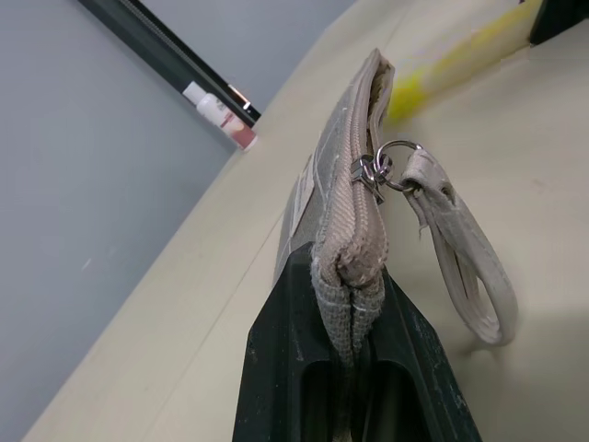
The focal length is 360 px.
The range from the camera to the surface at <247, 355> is 2.4 in.
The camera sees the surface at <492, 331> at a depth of 4.0 in.
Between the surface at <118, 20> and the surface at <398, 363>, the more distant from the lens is the surface at <118, 20>.
